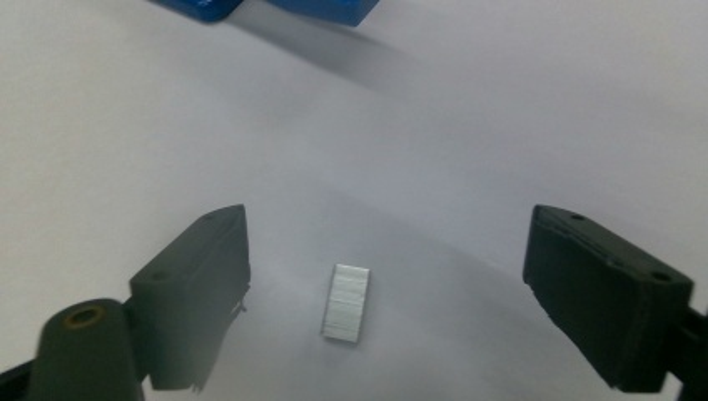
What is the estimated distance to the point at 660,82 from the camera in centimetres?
14.6

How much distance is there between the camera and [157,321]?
0.204 feet

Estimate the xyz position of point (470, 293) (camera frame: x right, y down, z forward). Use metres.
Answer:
(0.040, 0.032, 0.124)

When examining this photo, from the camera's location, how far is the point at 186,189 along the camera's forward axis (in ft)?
0.50

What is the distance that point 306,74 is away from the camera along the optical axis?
0.547 feet

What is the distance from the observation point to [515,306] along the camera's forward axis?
121 millimetres

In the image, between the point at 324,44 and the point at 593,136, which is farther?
the point at 324,44

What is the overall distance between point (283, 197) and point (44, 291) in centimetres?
10.1

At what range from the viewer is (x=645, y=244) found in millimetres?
124

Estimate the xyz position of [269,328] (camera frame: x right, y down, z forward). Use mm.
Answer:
(-29, 45, 127)

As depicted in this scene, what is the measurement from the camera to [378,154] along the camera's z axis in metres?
0.15

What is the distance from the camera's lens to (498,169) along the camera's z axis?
14.0 centimetres

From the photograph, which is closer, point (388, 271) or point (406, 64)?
point (388, 271)

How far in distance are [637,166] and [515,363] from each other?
0.09 metres

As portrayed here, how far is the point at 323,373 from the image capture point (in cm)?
12.0

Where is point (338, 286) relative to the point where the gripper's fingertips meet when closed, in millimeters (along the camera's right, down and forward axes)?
(-14, 22, 15)

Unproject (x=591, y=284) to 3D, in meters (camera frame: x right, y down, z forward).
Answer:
(0.048, 0.017, 0.072)

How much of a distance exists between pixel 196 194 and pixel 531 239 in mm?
125

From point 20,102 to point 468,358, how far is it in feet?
0.77

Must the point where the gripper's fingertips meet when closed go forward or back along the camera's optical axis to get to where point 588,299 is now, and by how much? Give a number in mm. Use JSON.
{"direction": "back", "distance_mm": 39}

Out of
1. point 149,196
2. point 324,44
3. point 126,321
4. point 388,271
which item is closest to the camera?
point 126,321

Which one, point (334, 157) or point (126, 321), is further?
point (334, 157)

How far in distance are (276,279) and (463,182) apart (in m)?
0.08

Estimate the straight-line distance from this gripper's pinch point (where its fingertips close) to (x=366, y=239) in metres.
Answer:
0.02

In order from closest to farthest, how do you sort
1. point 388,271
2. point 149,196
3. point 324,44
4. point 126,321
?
point 126,321 → point 388,271 → point 149,196 → point 324,44

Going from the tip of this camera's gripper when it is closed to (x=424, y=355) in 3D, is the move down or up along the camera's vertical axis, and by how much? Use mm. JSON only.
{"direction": "down", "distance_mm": 42}

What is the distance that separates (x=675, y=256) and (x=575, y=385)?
5.7 cm
